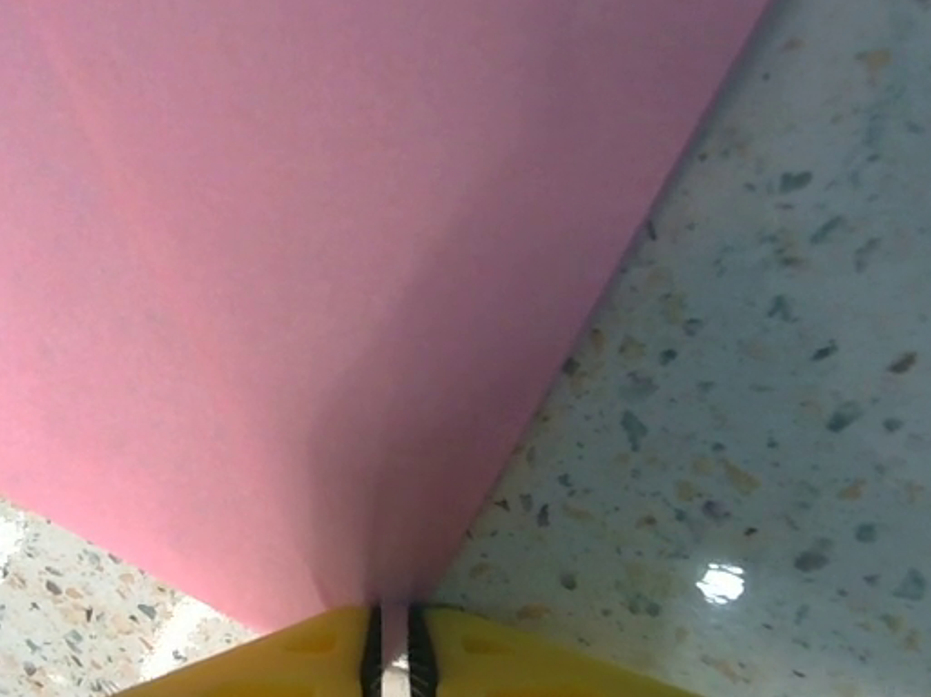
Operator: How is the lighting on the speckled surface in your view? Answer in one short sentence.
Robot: The lighting is uneven, with bright glare in spots and shadow elsewhere.
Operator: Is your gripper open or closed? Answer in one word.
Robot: Closed
Operator: Give me the side offset to the pink paper near (296,262), measured from the fingertips. Give it in cm. Round it. Format: JSON Positive means right.
Robot: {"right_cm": -1}
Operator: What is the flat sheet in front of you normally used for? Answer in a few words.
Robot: Writing, drawing or crafts
